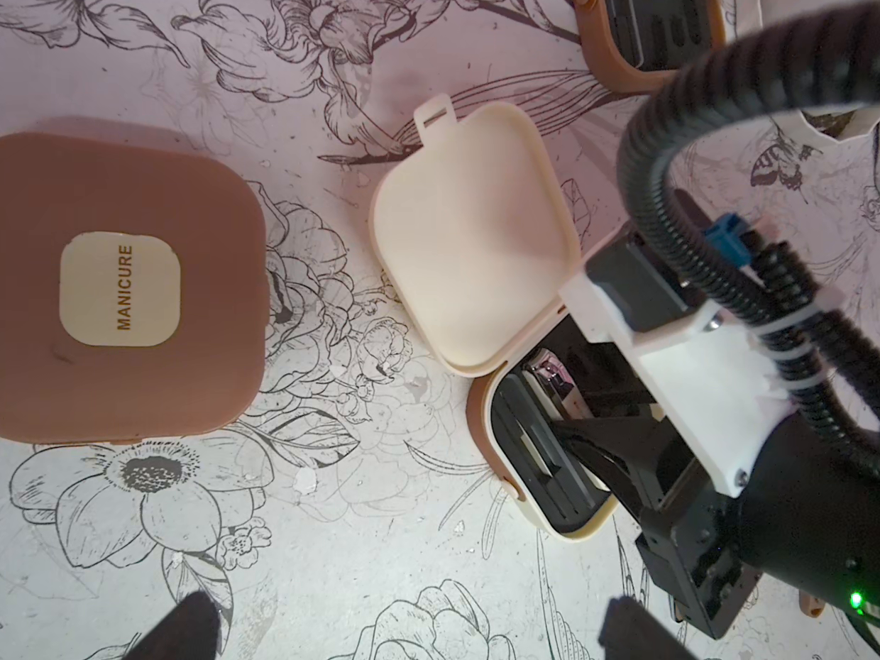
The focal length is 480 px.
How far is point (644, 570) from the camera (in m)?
0.305
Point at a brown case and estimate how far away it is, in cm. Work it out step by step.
Pixel: (47, 388)
Edge pixels: (105, 440), (108, 144)
Apparent span = √((108 − 105)² + (440 − 144)²) = 296 px
Actual span ≈ 10.7 cm
Depth = focal length × actual span ÷ apparent span = 480 × 10.7 ÷ 296 = 17.4 cm
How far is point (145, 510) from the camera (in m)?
0.210
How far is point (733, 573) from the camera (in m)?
0.183
